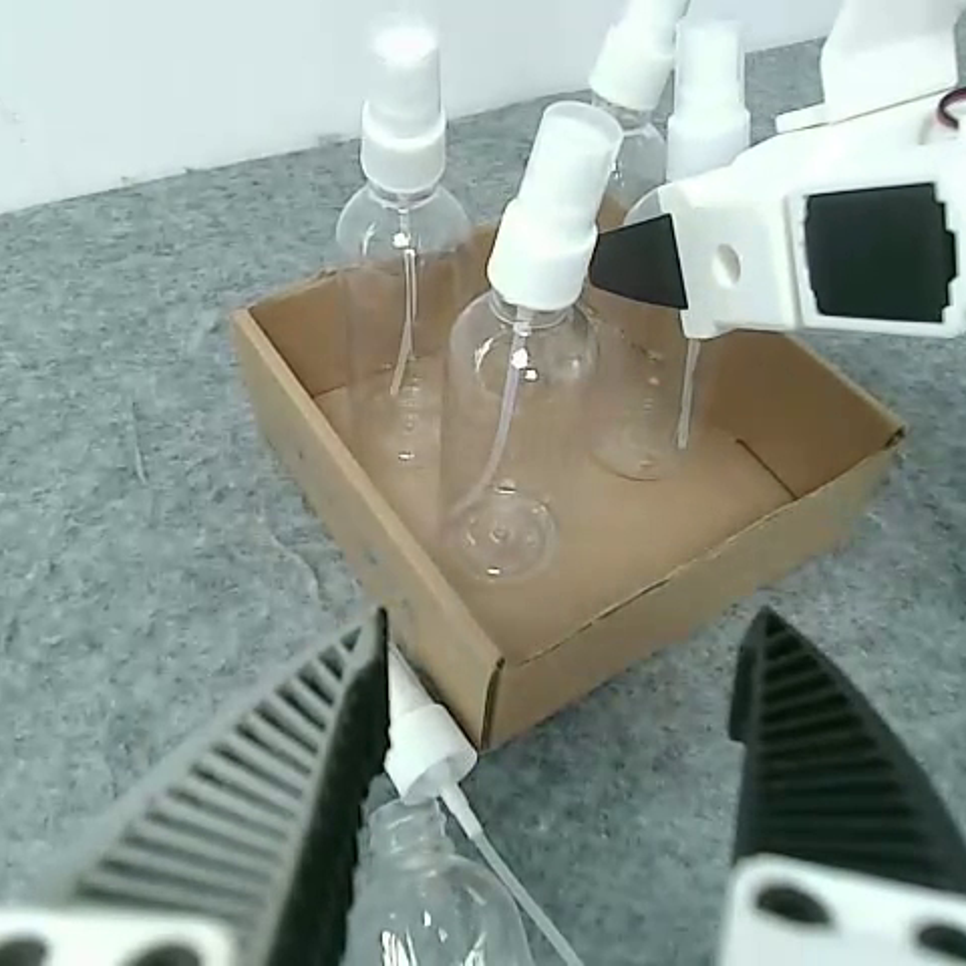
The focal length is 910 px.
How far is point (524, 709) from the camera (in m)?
0.241
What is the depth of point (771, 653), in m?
0.113
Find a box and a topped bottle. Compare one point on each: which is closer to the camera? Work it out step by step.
Box: pixel (787, 467), depth ≈ 32.2 cm
Topped bottle: pixel (403, 232), depth ≈ 25.1 cm
Depths: 25.1 < 32.2
Closer: topped bottle
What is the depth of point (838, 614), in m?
0.300
